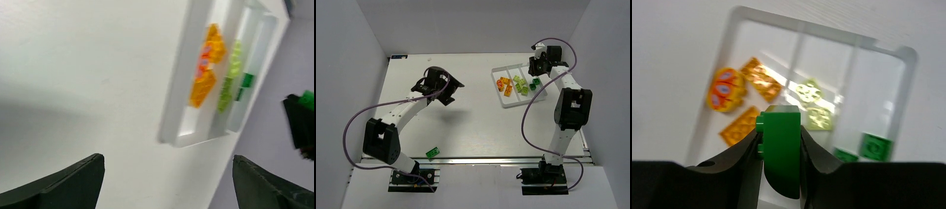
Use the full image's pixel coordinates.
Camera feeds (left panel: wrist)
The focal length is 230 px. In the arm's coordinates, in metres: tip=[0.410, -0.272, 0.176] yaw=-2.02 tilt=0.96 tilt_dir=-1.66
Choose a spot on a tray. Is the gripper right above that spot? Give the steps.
Tray: at (183, 78)
Where the gripper would land: (47, 98)
Offset right in the picture ≈ 0.183 m
Offset up in the picture ≈ -0.028 m (as if seen from straight overhead; perspective puts the point's pixel above the landing spot)
Picture right, in the arm's axes = (cos(yaw), sin(yaw)) = (cos(-2.02), sin(-2.02)) = (-0.434, -0.901)
Picture up, in the arm's axes = (-sin(yaw), cos(yaw)) = (0.901, -0.434)
Move = offset right × picture right + offset up × picture up = 0.183 × (-0.434, -0.901) + (-0.028) × (0.901, -0.434) = (-0.105, -0.153) m
New position = tip + move = (0.410, -0.272) + (-0.105, -0.153) = (0.305, -0.425) m
Distance to move = √((-0.105)² + (-0.153)²) = 0.186 m
Lined up (within 0.02 m)? 0.186 ≥ 0.02, so no
